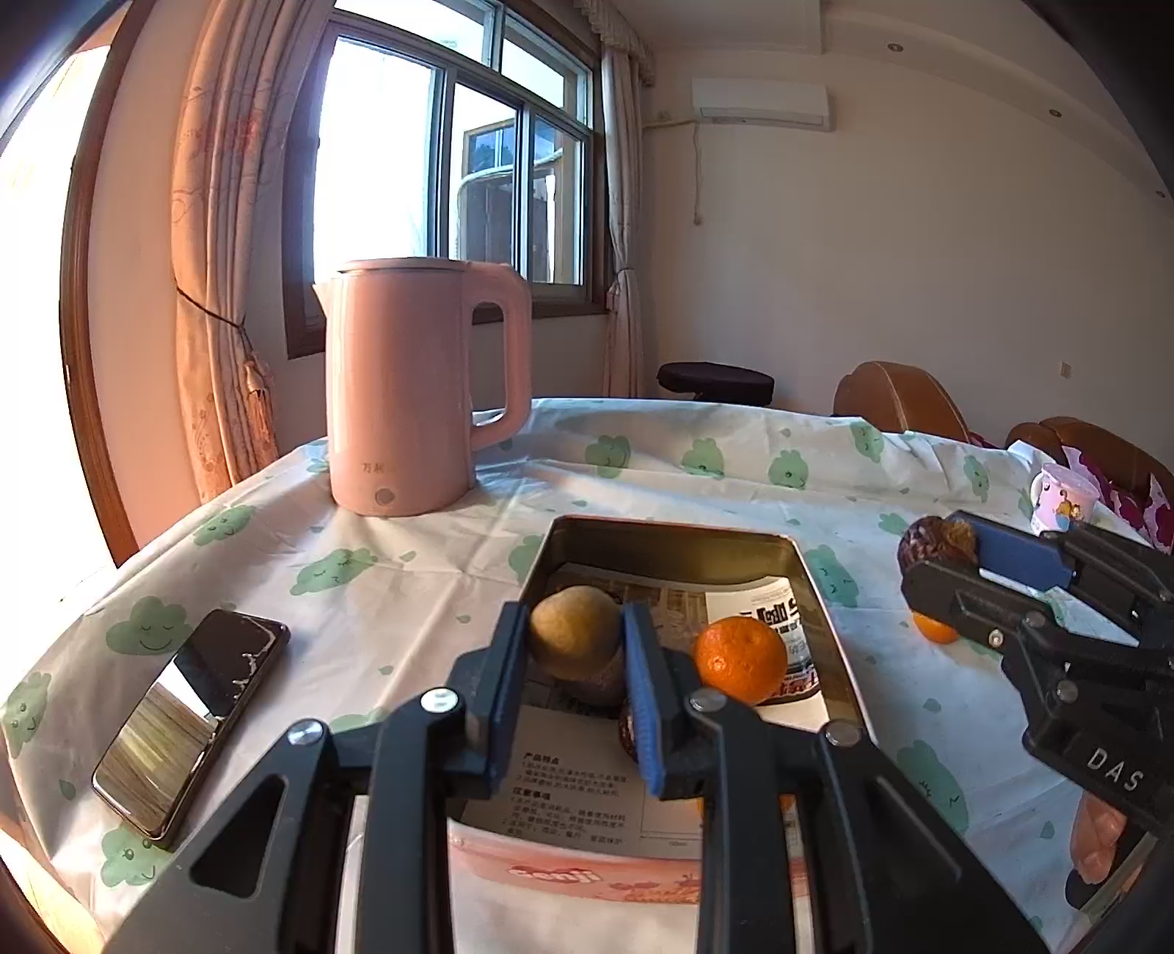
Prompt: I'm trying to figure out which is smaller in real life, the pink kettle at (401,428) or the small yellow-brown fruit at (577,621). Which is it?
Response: the small yellow-brown fruit

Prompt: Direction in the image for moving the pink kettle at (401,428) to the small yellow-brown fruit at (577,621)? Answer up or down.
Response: down

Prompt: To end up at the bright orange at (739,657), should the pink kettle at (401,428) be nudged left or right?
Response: right

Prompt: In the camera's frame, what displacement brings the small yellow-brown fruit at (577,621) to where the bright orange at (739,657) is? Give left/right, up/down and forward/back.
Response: 7.3 cm to the right; 3.9 cm down; 7.2 cm forward

